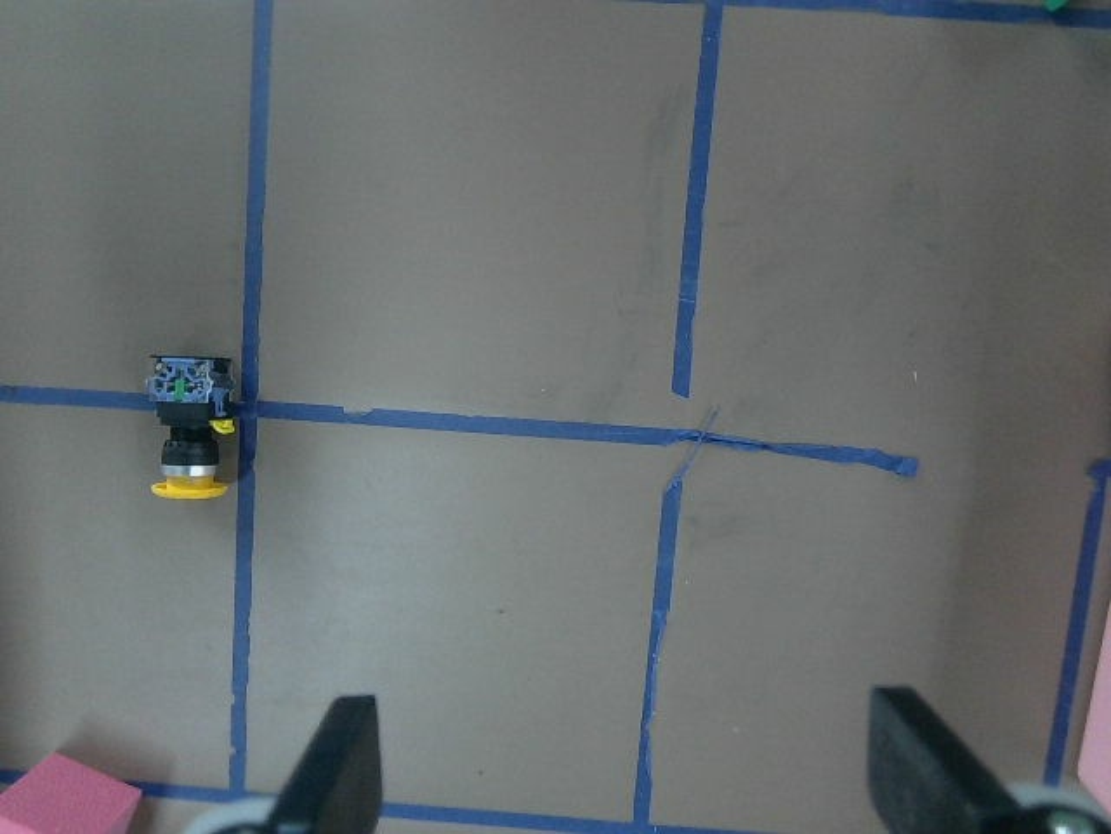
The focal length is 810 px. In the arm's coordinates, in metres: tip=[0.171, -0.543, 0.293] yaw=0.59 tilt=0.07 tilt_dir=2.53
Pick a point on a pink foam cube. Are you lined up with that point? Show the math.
Pink foam cube: pixel (63, 798)
Going straight down, the gripper lands at: (598, 499)
Gap right in the picture ≈ -0.309 m
Gap up in the picture ≈ -0.165 m
Picture right, in the arm's axes = (cos(yaw), sin(yaw)) = (cos(0.59), sin(0.59)) = (0.831, 0.556)
Picture up, in the arm's axes = (-sin(yaw), cos(yaw)) = (-0.556, 0.831)
Move = gap right × picture right + gap up × picture up = -0.309 × (0.831, 0.556) + (-0.165) × (-0.556, 0.831) = (-0.165, -0.309) m
Target = tip + move = (0.171, -0.543) + (-0.165, -0.309) = (0.006, -0.852) m
Distance to move = √((-0.165)² + (-0.309)²) = 0.350 m
Lined up (within 0.02 m)? 0.350 ≥ 0.02, so no
